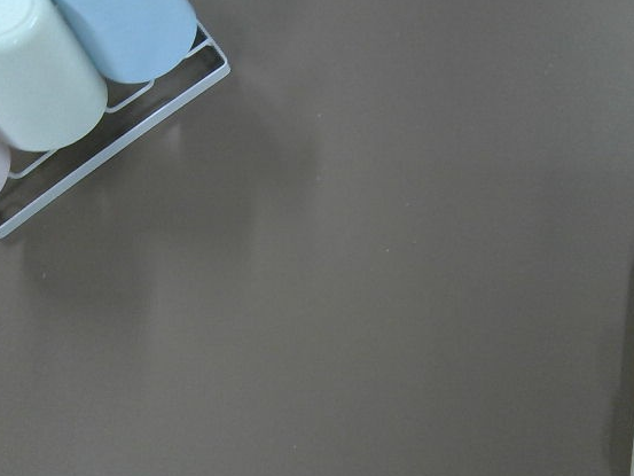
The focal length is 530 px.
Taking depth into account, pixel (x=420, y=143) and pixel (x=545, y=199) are 10.6 cm apart.
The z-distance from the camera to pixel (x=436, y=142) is 42.0 cm.
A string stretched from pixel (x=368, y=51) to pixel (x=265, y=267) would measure 19.6 cm.
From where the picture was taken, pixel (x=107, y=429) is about 39.1 cm away.
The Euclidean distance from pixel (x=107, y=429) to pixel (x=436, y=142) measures 32.8 cm.
